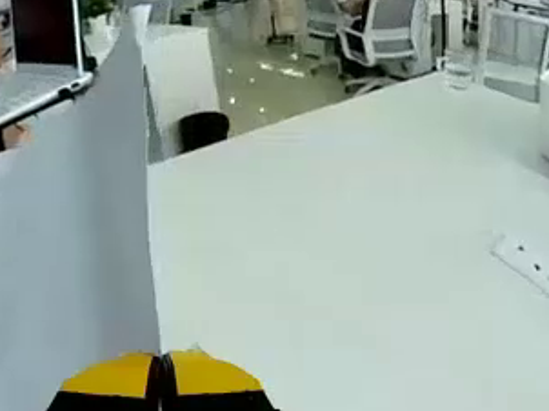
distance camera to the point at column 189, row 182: 534 mm
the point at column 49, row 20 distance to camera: 538 mm
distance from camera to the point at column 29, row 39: 606 mm
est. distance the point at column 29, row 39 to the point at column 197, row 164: 458 mm
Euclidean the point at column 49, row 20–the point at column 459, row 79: 923 mm
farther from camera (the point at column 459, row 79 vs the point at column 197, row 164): the point at column 459, row 79
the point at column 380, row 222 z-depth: 446 mm
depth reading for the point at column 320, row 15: 3247 mm
